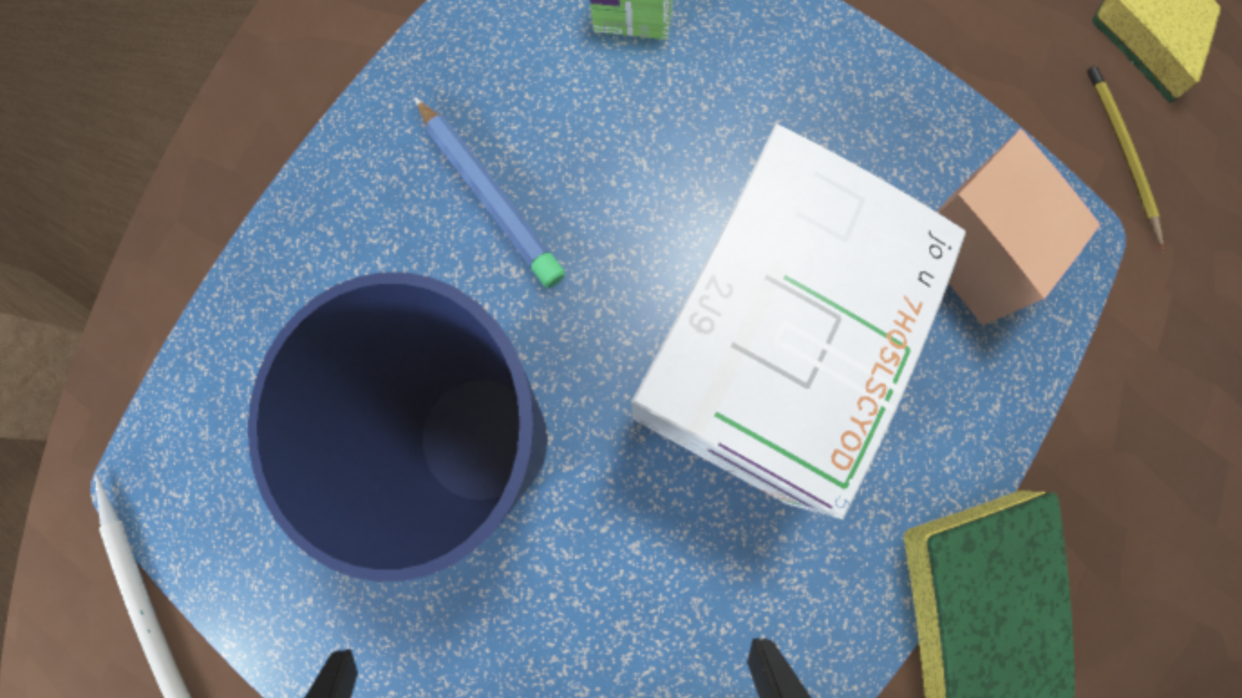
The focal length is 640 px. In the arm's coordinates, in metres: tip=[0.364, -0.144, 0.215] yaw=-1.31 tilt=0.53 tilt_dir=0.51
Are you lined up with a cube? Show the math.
Cube: at (1015, 230)
Spot straight below the gripper: (593, 568)
Gap right in the picture ≈ 0.164 m
Gap up in the picture ≈ 0.118 m
Picture right, in the arm's axes = (cos(yaw), sin(yaw)) = (cos(-1.31), sin(-1.31)) = (0.258, -0.966)
Picture up, in the arm's axes = (-sin(yaw), cos(yaw)) = (0.966, 0.258)
Move = gap right × picture right + gap up × picture up = 0.164 × (0.258, -0.966) + 0.118 × (0.966, 0.258) = (0.156, -0.128) m
New position = tip + move = (0.364, -0.144) + (0.156, -0.128) = (0.520, -0.272) m
Distance to move = √(0.156² + (-0.128)²) = 0.202 m
Lined up (within 0.02 m)? 0.202 ≥ 0.02, so no
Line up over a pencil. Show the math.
Pencil: at (492, 198)
Spot straight below the gripper: (593, 568)
Gap right in the picture ≈ -0.035 m
Gap up in the picture ≈ 0.150 m
Picture right, in the arm's axes = (cos(yaw), sin(yaw)) = (cos(-1.31), sin(-1.31)) = (0.258, -0.966)
Picture up, in the arm's axes = (-sin(yaw), cos(yaw)) = (0.966, 0.258)
Move = gap right × picture right + gap up × picture up = -0.035 × (0.258, -0.966) + 0.150 × (0.966, 0.258) = (0.136, 0.073) m
New position = tip + move = (0.364, -0.144) + (0.136, 0.073) = (0.500, -0.071) m
Distance to move = √(0.136² + 0.073²) = 0.154 m
Lined up before the move (within 0.02 m)? 0.154 ≥ 0.02, so no
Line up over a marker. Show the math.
Marker: at (147, 619)
Spot straight below the gripper: (593, 568)
Gap right in the picture ≈ -0.217 m
Gap up in the picture ≈ -0.033 m
Picture right, in the arm's axes = (cos(yaw), sin(yaw)) = (cos(-1.31), sin(-1.31)) = (0.258, -0.966)
Picture up, in the arm's axes = (-sin(yaw), cos(yaw)) = (0.966, 0.258)
Move = gap right × picture right + gap up × picture up = -0.217 × (0.258, -0.966) + (-0.033) × (0.966, 0.258) = (-0.088, 0.201) m
New position = tip + move = (0.364, -0.144) + (-0.088, 0.201) = (0.276, 0.057) m
Distance to move = √((-0.088)² + 0.201²) = 0.219 m
Lined up before the move (within 0.02 m)? 0.219 ≥ 0.02, so no
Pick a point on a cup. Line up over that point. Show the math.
Cup: at (393, 427)
Spot straight below the gripper: (593, 568)
Gap right in the picture ≈ -0.070 m
Gap up in the picture ≈ 0.056 m
Picture right, in the arm's axes = (cos(yaw), sin(yaw)) = (cos(-1.31), sin(-1.31)) = (0.258, -0.966)
Picture up, in the arm's axes = (-sin(yaw), cos(yaw)) = (0.966, 0.258)
Move = gap right × picture right + gap up × picture up = -0.070 × (0.258, -0.966) + 0.056 × (0.966, 0.258) = (0.036, 0.082) m
New position = tip + move = (0.364, -0.144) + (0.036, 0.082) = (0.400, -0.062) m
Distance to move = √(0.036² + 0.082²) = 0.090 m
Lined up before the move (within 0.02 m)? 0.090 ≥ 0.02, so no
